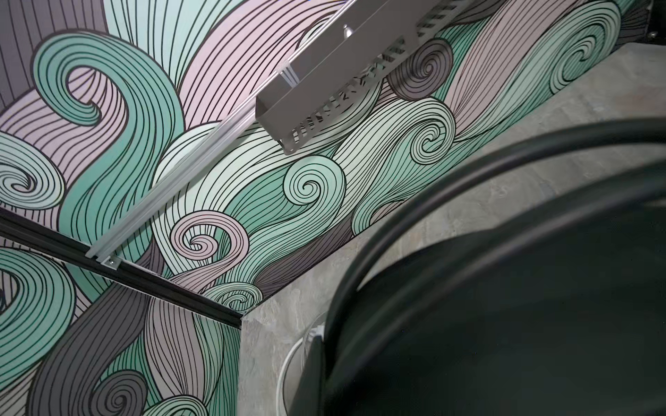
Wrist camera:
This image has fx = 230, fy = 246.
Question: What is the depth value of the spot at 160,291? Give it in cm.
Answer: 59 cm, roughly.

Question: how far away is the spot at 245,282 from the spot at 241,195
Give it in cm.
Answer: ~28 cm

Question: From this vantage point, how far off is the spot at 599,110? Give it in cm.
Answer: Roughly 44 cm from the viewpoint.

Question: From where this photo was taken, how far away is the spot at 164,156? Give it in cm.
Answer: That's 44 cm.

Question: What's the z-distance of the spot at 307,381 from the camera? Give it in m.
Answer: About 0.07 m from the camera.

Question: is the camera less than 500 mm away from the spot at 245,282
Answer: no

